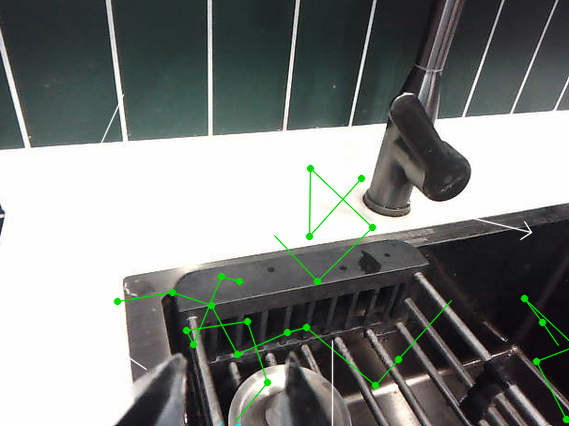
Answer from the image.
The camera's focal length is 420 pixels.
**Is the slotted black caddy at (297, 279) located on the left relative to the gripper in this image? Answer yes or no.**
No

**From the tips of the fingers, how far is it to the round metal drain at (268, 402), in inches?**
9.3

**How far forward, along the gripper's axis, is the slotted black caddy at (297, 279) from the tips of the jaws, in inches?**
7.7

